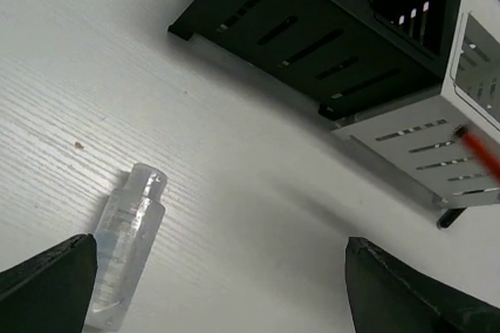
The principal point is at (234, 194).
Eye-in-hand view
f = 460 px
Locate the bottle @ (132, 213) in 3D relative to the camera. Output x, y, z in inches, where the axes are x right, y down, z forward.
(-2.8, 0.5, 12.4)
